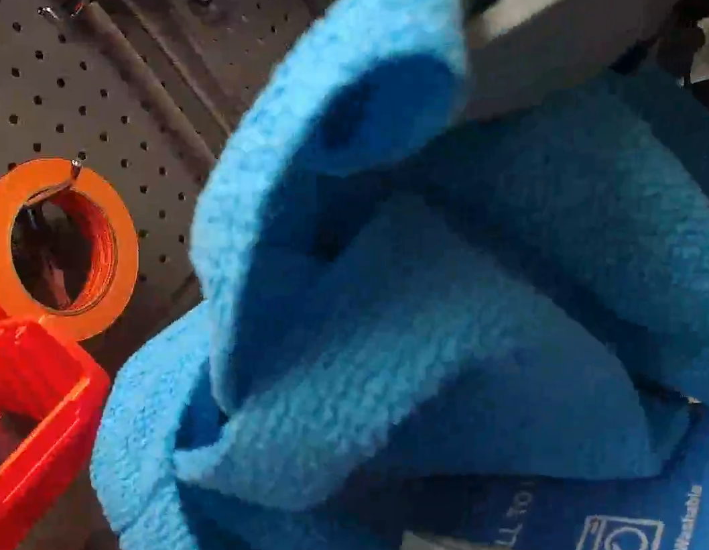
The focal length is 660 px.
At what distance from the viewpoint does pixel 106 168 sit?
483 mm

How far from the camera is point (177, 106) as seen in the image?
515 mm

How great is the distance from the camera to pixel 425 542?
105mm

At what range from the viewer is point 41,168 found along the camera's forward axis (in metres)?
0.381

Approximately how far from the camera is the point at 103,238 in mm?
426

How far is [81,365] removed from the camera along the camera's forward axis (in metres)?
0.284

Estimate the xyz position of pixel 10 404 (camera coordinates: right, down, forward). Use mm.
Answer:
(-197, 73, 346)

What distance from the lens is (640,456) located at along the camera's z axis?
0.151m

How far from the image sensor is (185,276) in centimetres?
52.3

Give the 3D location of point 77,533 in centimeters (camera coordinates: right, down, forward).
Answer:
(-18.4, 17.7, 40.6)

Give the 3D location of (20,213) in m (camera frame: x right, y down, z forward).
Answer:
(-0.216, -0.046, 0.404)

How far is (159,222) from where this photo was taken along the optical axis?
51.3 cm
